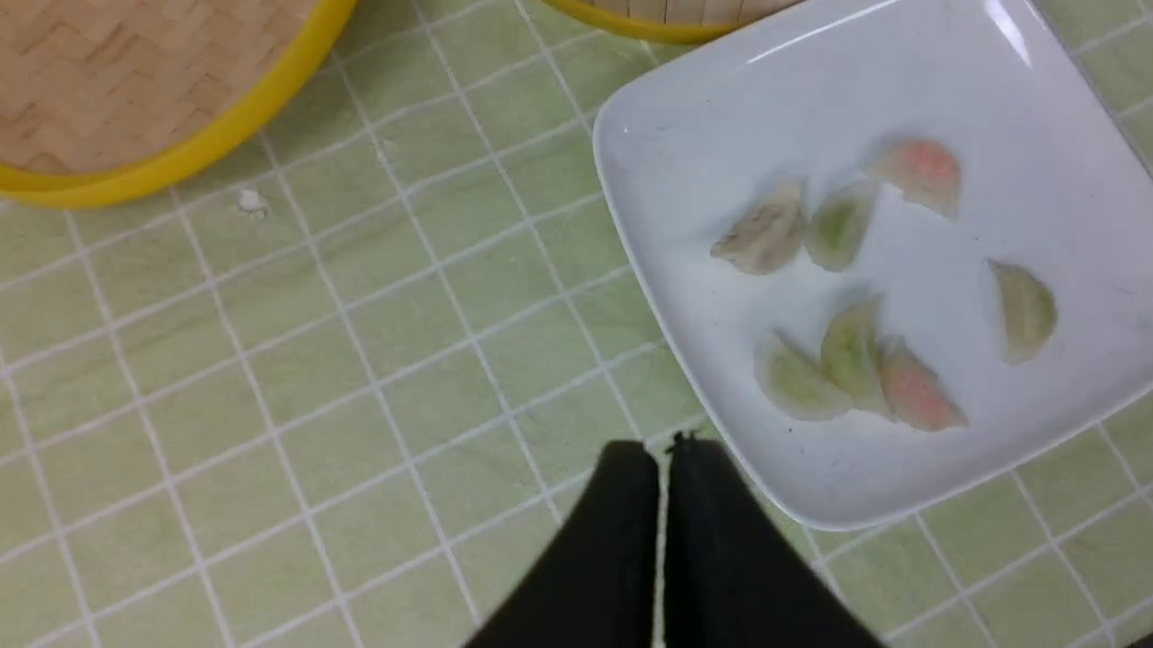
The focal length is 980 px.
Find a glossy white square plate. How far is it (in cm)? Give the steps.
Pixel: (1120, 235)
Endpoints: (779, 13), (1023, 462)
Apparent size = sqrt((1023 - 779)**2 + (462 - 13)**2) = 511 px
Actual size ~ 23.5 cm
Depth = focal length * actual size / apparent size = 980 * 23.5 / 511 = 45.1 cm
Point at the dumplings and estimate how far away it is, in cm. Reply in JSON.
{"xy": [852, 355], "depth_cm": 44.4}
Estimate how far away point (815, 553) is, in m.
0.428
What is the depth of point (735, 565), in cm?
8.5
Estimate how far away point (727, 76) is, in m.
0.477
